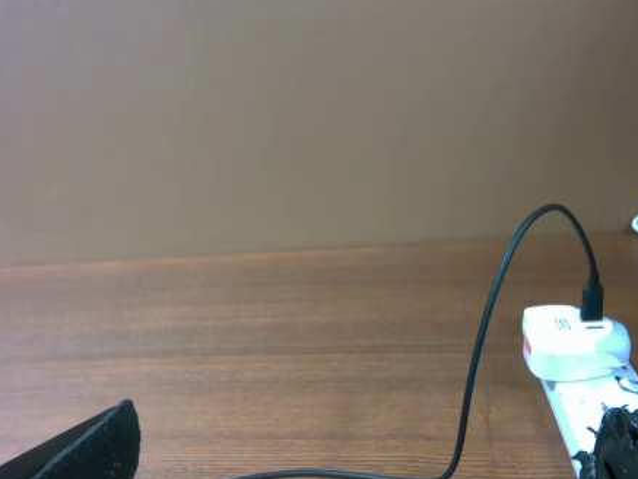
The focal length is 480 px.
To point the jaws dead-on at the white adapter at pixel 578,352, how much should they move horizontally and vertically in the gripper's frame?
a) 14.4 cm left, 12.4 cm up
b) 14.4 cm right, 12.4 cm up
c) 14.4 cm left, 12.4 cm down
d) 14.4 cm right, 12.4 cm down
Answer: d
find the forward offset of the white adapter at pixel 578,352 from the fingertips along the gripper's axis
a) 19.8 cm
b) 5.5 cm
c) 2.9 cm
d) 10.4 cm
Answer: a
